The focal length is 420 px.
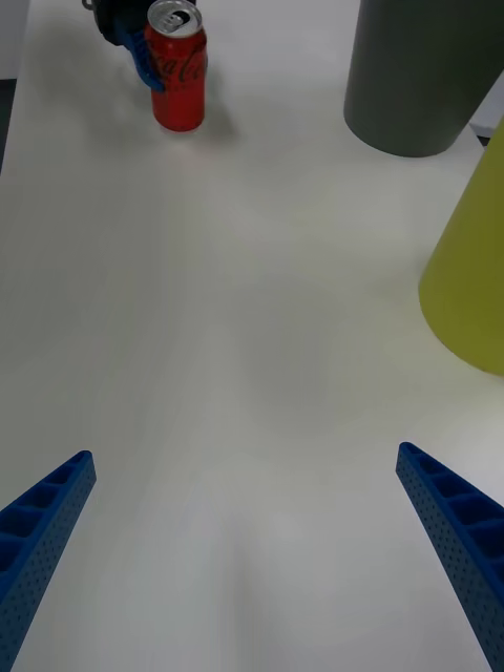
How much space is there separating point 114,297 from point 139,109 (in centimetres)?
27.9

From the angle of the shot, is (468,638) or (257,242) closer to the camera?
(468,638)

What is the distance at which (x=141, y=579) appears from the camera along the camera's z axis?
276 mm

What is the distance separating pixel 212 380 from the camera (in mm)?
355

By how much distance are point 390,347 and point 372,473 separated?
0.407ft

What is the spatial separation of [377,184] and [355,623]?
453 millimetres

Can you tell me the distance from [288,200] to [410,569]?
0.38 metres

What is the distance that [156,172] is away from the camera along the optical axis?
463 mm

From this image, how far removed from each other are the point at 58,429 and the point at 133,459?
64mm

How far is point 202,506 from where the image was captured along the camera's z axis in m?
0.30

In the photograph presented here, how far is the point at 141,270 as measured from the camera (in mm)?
399

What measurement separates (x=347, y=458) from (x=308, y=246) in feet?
0.73

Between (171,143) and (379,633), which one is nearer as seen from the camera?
(379,633)

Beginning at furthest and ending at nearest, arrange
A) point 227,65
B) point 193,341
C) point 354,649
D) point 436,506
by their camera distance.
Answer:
1. point 227,65
2. point 193,341
3. point 354,649
4. point 436,506

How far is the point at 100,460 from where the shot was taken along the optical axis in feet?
1.02

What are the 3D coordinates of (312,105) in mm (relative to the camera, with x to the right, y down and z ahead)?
(88, -319, 558)

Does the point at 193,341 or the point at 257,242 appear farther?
the point at 257,242

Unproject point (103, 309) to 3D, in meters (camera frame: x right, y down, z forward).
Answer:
(-0.131, -0.027, 0.374)

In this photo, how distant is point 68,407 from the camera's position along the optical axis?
1.078 feet

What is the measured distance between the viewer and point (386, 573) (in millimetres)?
297

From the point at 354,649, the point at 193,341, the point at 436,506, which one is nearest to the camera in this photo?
the point at 436,506

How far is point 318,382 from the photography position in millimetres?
367

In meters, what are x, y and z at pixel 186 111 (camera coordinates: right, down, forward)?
(-0.070, -0.261, 0.470)
